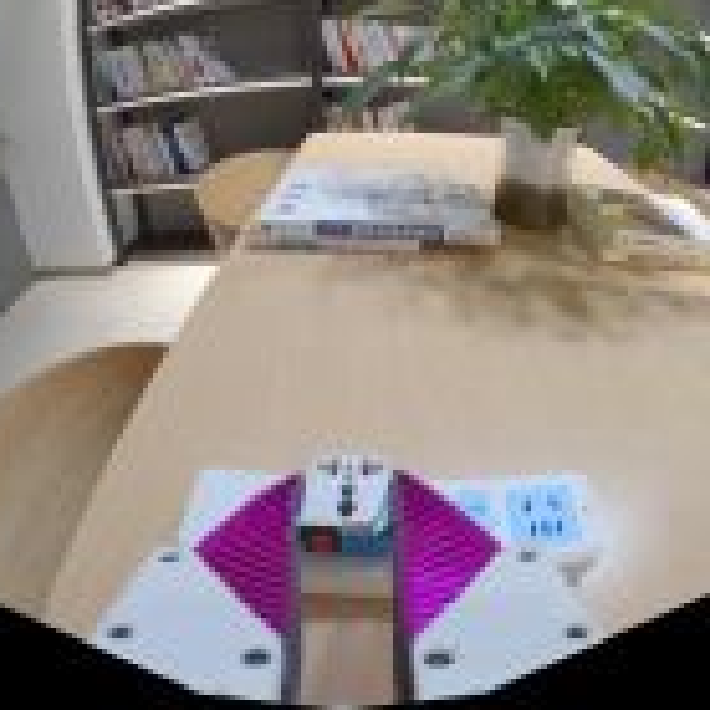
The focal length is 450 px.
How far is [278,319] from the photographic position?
0.371 metres

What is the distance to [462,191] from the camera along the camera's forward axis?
0.519 metres

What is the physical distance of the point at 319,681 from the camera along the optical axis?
15.7cm

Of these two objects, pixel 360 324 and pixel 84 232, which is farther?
pixel 84 232

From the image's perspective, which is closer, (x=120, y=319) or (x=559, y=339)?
(x=559, y=339)

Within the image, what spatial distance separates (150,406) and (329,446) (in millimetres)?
132

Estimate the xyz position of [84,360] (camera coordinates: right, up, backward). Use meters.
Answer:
(-0.255, -0.011, -0.368)

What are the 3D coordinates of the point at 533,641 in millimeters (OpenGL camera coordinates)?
(35, -58, -69)

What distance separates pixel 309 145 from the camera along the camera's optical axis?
84.4 cm

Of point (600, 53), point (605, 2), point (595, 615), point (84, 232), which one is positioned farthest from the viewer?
point (84, 232)

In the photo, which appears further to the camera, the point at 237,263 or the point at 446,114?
the point at 446,114

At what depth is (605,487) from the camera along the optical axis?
22.8 centimetres

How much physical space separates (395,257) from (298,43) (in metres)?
1.745

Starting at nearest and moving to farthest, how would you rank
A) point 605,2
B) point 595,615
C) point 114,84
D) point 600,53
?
point 595,615 < point 600,53 < point 605,2 < point 114,84

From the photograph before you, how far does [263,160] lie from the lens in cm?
88.1

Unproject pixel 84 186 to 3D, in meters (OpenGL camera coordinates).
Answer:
(-1.272, 0.757, -1.703)

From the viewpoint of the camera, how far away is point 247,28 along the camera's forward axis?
1563 millimetres

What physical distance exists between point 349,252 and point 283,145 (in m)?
1.763

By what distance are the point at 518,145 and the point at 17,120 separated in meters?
2.248

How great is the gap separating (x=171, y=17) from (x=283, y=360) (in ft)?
6.919

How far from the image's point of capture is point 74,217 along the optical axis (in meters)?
1.809

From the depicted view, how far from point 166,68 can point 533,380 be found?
6.544ft

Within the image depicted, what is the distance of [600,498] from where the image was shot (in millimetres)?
224
